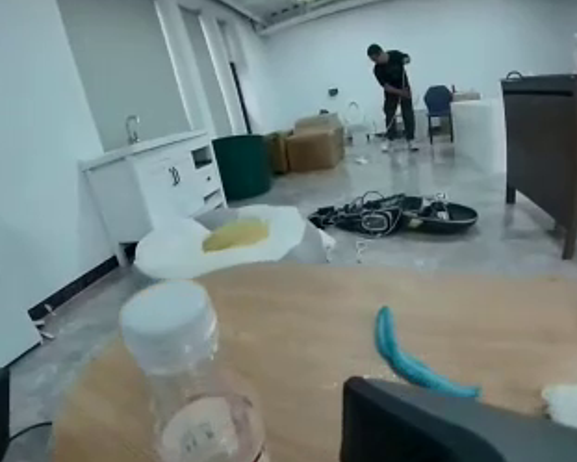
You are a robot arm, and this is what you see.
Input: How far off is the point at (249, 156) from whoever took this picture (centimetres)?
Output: Estimated at 276.8 centimetres.
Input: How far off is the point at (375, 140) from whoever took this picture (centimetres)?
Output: Estimated at 563.0 centimetres.
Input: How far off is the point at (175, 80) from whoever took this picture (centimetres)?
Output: Estimated at 281.6 centimetres.
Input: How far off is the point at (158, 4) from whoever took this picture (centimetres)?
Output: Estimated at 256.7 centimetres.
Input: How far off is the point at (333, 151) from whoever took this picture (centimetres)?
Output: Estimated at 376.8 centimetres.
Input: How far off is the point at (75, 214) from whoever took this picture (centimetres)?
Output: Estimated at 141.4 centimetres.
